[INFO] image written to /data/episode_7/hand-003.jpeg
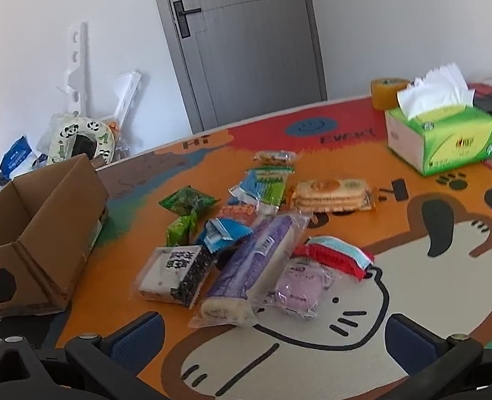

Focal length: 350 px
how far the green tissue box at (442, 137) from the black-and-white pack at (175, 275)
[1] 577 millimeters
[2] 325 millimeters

2

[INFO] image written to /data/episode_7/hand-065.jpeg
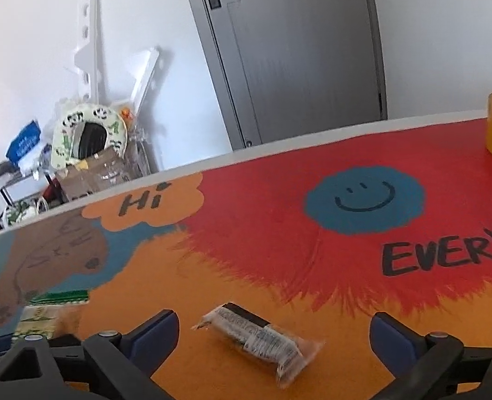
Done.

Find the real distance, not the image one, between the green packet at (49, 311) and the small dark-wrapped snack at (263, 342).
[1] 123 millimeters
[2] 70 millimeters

1

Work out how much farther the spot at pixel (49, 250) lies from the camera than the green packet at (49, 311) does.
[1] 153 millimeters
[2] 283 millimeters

1

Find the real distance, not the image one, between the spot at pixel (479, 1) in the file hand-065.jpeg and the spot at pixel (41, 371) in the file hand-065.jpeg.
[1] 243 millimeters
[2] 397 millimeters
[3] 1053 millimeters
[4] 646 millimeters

3

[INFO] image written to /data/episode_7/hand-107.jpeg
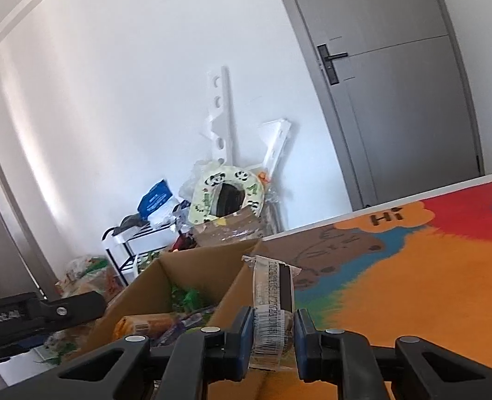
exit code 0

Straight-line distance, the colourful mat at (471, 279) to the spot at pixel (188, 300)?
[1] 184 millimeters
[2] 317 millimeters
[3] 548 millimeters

2

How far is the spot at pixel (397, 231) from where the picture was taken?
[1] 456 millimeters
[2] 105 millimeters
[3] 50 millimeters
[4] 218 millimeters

1

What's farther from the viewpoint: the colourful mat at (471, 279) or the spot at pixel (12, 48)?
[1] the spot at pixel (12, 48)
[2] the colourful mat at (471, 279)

1

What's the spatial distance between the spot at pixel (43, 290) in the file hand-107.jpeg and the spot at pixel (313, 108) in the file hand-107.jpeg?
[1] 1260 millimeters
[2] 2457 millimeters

2

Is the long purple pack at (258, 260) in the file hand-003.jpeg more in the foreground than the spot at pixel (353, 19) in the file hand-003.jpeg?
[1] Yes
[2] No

1

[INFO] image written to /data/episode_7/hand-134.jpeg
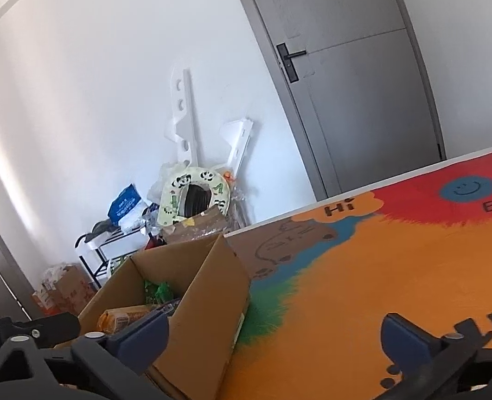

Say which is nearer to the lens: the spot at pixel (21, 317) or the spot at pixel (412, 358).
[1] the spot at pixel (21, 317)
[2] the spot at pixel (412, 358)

2

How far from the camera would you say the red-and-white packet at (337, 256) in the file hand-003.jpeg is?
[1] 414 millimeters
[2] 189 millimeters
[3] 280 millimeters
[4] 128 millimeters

3

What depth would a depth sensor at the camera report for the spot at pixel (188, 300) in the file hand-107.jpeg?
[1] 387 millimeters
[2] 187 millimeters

1

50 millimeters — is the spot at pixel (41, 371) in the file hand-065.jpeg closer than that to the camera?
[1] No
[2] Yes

1

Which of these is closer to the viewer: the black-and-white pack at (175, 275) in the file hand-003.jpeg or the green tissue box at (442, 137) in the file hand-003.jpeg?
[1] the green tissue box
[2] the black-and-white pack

2

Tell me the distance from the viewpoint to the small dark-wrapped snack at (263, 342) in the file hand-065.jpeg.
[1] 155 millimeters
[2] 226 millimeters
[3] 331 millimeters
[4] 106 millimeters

1

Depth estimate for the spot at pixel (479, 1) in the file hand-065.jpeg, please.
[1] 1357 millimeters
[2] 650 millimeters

2

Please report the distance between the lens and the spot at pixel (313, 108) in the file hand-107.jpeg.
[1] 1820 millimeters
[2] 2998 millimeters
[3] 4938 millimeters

1

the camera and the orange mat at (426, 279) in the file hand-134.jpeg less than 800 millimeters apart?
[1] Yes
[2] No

1

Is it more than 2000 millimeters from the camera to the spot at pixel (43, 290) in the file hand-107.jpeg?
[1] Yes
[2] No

1

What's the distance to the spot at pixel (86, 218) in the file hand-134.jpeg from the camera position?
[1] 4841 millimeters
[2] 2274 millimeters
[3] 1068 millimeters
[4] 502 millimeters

2

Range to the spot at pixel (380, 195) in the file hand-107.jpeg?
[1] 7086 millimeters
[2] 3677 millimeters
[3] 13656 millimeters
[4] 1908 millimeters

4

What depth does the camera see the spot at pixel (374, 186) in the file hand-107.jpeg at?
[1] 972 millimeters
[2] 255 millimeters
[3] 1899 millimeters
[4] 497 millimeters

3

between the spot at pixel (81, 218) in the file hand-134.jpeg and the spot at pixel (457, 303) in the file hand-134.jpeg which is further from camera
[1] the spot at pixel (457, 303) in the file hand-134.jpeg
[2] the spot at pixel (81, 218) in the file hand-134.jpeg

2

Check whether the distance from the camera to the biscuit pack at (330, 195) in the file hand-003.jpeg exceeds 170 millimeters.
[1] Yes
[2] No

1

